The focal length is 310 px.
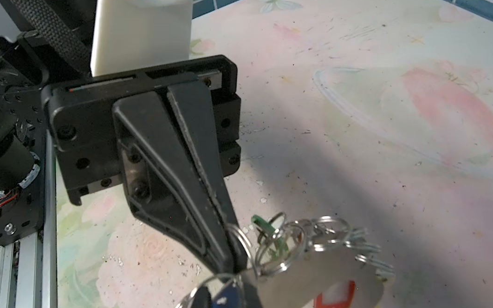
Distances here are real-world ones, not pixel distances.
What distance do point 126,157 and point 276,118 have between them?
33.5cm

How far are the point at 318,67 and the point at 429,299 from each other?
0.323m

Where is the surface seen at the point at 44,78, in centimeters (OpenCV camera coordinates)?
(-13.4, -4.7, 19.5)

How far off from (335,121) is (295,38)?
0.204 metres

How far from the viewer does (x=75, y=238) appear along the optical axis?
378mm

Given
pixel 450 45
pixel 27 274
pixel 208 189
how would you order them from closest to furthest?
pixel 208 189, pixel 27 274, pixel 450 45

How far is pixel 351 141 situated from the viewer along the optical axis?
0.411 m

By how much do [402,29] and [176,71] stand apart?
0.508 metres

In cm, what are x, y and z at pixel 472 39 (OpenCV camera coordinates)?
(34.3, -16.7, 49.5)

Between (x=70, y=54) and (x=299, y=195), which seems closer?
(x=70, y=54)

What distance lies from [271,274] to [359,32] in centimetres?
52.8

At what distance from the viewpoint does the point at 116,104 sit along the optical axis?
0.122m

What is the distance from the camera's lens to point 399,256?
1.061ft

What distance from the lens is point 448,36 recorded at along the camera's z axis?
0.505m

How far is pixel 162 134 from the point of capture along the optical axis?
120mm

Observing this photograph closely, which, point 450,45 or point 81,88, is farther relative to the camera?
point 450,45

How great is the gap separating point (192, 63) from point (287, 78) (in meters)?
0.362

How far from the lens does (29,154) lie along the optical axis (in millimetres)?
419

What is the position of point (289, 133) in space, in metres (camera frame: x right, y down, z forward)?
(0.056, -0.027, 0.431)

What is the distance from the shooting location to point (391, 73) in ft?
1.554

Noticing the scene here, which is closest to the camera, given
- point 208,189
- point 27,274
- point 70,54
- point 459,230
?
point 208,189

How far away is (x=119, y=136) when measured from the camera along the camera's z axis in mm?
125
